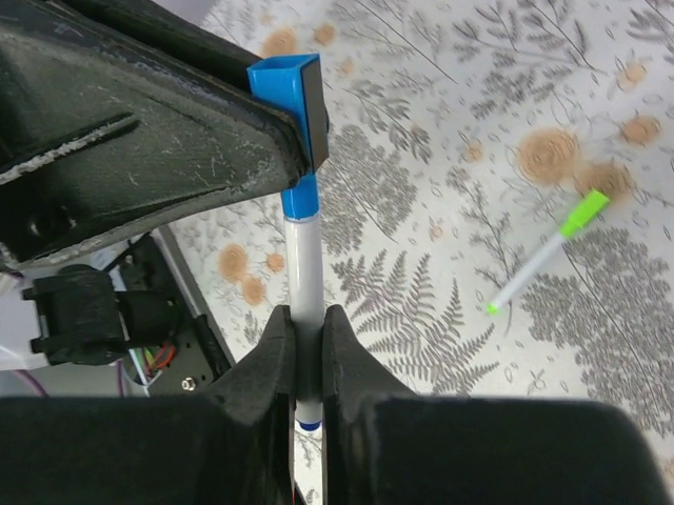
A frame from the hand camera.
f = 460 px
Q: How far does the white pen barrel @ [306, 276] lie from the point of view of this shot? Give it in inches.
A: 4.7
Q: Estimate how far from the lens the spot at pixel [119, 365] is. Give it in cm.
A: 55.5
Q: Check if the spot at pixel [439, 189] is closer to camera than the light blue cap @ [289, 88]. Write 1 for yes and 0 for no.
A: 0
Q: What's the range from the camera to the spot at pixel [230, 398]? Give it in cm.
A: 7.4
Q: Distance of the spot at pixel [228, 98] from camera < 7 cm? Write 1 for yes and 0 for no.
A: 0
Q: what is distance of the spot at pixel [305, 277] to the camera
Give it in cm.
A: 12.0
